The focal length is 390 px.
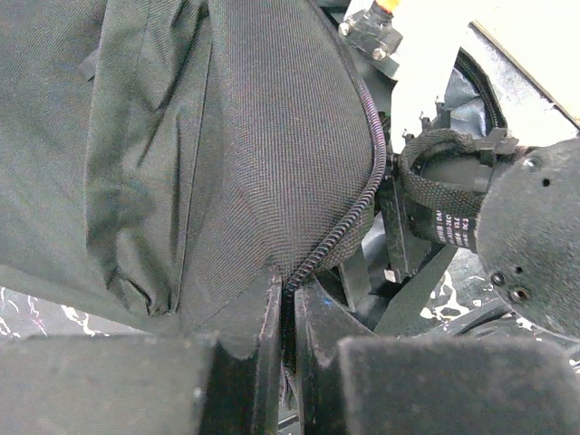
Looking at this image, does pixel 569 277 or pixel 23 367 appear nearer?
pixel 23 367

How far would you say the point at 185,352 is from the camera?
0.109ft

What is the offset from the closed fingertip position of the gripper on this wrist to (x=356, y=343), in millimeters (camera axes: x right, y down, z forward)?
(7, -8, -115)

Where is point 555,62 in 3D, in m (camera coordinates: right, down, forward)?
(0.201, -0.118, 0.292)

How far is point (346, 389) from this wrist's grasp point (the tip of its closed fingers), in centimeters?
11.6

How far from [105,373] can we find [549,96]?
36.1 centimetres

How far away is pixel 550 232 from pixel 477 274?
10.12 inches

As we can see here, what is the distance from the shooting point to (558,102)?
0.983ft

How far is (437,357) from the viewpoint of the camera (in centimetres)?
3.2

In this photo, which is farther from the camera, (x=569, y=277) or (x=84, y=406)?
(x=569, y=277)

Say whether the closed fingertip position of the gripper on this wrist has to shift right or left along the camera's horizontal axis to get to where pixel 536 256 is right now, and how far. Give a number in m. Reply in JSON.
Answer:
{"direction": "right", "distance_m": 0.070}

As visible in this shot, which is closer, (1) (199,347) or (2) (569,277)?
(1) (199,347)

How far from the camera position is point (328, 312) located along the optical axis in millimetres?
92

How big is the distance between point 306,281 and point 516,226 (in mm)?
63

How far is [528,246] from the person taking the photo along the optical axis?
0.110 metres

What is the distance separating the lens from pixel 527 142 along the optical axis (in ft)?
1.022

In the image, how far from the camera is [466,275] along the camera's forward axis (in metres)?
0.343

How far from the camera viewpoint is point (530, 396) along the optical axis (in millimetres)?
30

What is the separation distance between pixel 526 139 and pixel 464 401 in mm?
341

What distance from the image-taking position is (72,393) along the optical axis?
31 millimetres

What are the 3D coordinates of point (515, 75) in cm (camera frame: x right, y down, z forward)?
(17.6, -11.1, 30.3)

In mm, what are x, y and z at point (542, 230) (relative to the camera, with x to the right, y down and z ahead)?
(70, 4, 107)
